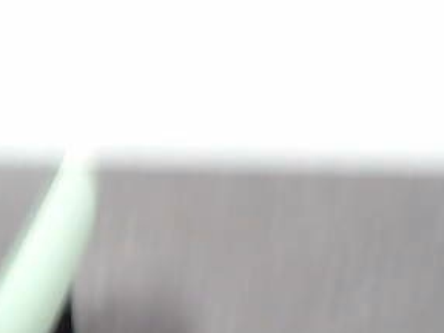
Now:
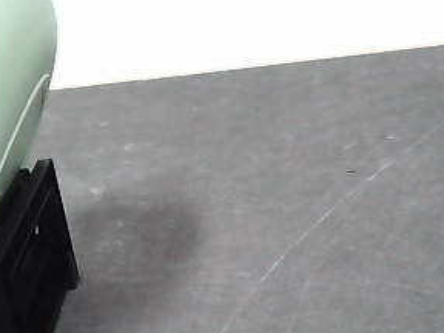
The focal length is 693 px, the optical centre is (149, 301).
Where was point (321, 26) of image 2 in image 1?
[315, 135]
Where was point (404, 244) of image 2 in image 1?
out of view
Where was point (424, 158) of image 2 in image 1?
[402, 291]
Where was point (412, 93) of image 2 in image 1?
[394, 215]
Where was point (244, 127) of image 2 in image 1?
[239, 233]
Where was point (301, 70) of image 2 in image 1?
[293, 173]
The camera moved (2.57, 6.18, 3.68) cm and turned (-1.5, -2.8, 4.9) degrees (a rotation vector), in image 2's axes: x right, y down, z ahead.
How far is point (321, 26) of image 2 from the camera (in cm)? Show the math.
In image 1: (315, 135)
Lens distortion: small
Without the rotation = (315, 135) rotated by (1.5, 2.8, -4.9) degrees = (337, 98)
Shift in y = 98 − 26 = 72 px
Pixels from centre = 98 − 301 = -203 px
Depth = (focal length × move down − pixels from centre × move ahead) / shift = (693 × 6.18 − (-203) × 3.68) / 72 = (4282.74 − (-747.04)) / 72 = 5029.78 / 72 = 69.9 cm
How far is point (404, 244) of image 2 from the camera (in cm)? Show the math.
In image 1: out of view, so can't triangulate
Depth by eye ≈ 40.2 cm
